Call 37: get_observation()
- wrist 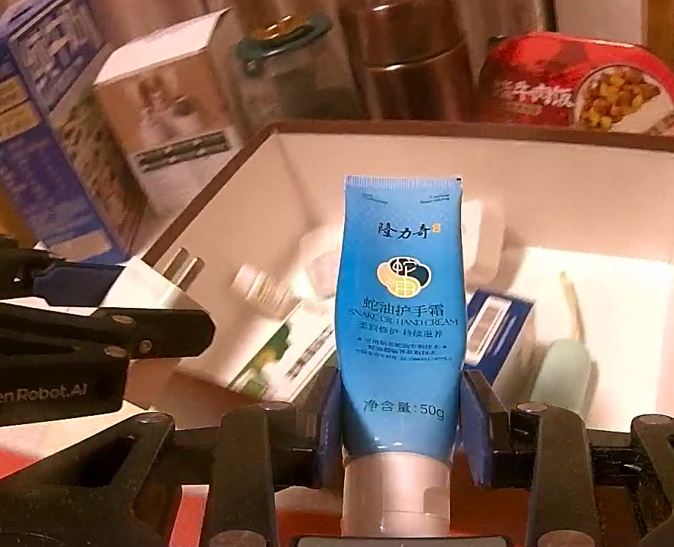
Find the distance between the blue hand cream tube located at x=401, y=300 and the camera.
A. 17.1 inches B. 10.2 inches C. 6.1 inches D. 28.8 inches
C. 6.1 inches

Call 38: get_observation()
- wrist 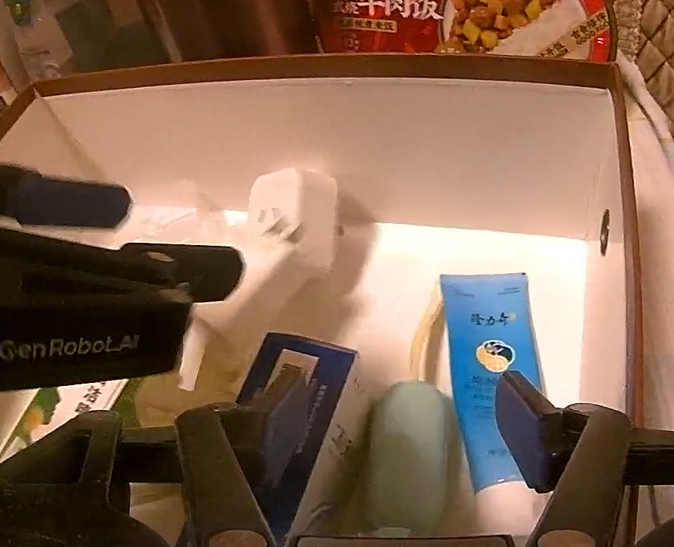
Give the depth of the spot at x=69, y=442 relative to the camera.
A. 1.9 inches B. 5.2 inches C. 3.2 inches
C. 3.2 inches

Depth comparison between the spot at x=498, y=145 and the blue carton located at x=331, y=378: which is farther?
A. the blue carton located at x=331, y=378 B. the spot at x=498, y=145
B. the spot at x=498, y=145

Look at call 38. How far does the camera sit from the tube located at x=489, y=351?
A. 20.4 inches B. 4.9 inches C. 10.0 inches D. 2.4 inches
C. 10.0 inches

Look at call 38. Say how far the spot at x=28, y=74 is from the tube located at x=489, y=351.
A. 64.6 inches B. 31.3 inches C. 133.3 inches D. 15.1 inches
D. 15.1 inches

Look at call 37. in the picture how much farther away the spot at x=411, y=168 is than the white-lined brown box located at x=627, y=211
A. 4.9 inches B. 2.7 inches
B. 2.7 inches

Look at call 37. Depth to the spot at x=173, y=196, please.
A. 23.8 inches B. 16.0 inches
A. 23.8 inches

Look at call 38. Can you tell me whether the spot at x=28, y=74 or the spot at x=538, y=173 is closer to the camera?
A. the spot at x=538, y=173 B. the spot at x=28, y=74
A. the spot at x=538, y=173

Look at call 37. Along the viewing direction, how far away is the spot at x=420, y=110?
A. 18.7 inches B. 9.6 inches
A. 18.7 inches

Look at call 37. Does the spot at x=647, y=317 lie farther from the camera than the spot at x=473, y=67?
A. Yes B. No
B. No

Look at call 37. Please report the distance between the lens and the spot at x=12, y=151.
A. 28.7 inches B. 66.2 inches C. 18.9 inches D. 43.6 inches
C. 18.9 inches

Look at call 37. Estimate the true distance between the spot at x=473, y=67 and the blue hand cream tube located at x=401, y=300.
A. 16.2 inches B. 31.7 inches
A. 16.2 inches

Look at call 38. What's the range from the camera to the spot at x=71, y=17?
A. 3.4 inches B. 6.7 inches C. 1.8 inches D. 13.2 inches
D. 13.2 inches

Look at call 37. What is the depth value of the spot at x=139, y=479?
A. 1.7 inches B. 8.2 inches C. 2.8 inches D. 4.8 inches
C. 2.8 inches

